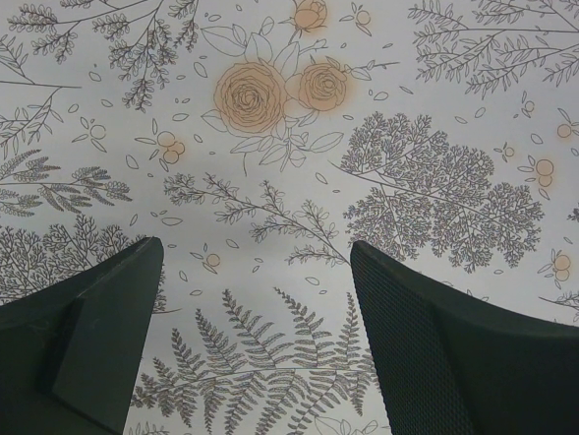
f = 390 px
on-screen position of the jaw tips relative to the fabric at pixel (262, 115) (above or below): below
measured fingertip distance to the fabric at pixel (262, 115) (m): 0.092
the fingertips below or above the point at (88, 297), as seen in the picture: above
